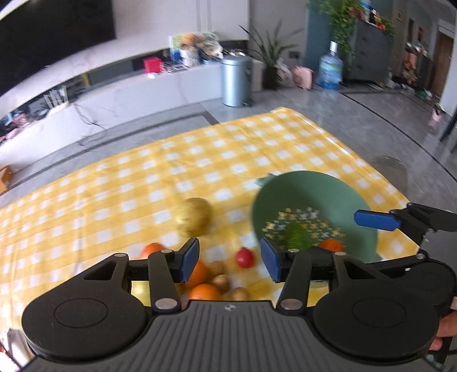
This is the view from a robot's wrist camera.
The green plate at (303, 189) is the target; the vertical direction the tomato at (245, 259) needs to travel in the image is up.
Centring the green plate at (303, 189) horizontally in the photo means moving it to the left.
